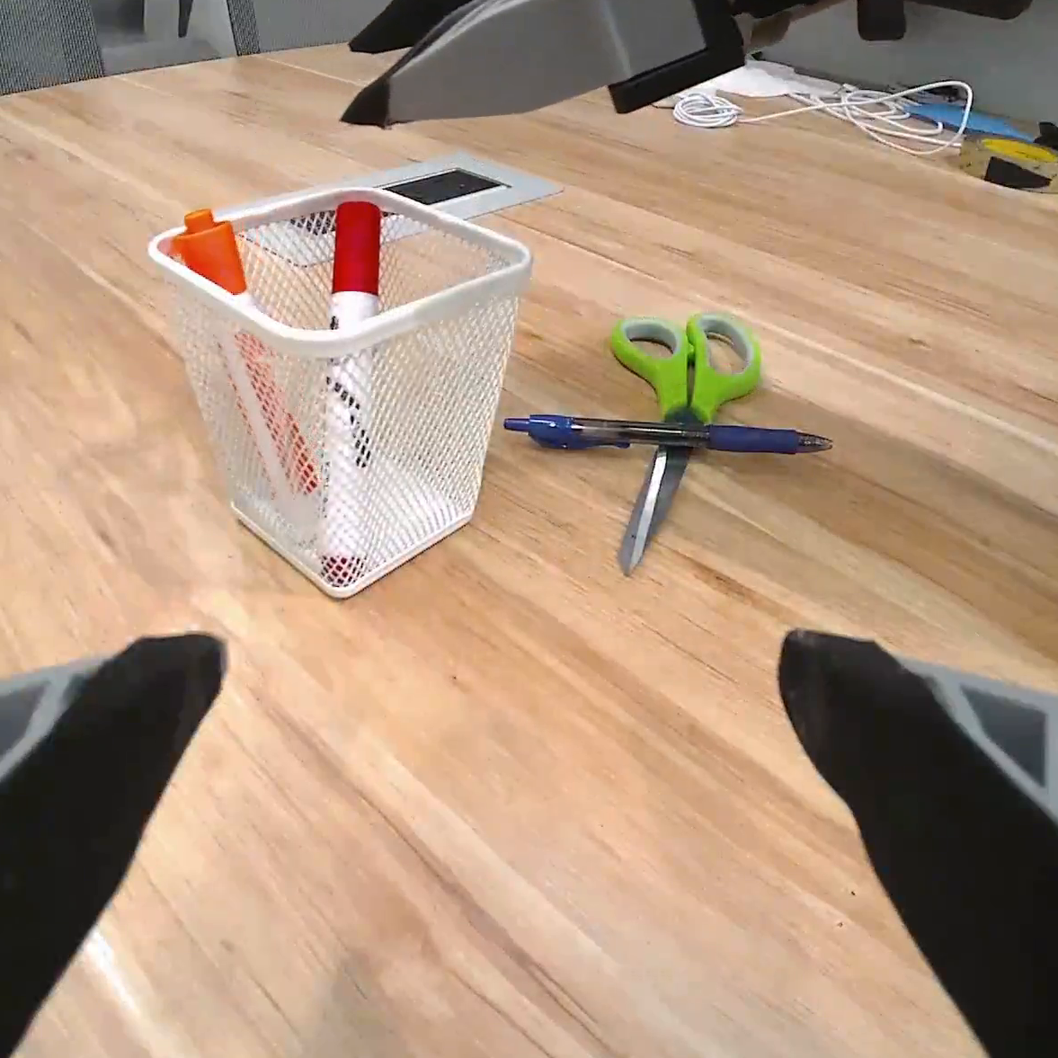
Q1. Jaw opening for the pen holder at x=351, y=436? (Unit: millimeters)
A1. Best guess: 110 mm.

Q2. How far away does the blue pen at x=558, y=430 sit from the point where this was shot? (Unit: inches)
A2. About 14.7 in.

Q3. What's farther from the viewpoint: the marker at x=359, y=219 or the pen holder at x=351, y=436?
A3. The marker is farther.

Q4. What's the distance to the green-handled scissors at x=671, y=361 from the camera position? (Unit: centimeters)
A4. 43.4 cm, roughly.

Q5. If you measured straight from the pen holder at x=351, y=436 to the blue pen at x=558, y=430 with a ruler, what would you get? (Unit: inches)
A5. 5.4 in or so.

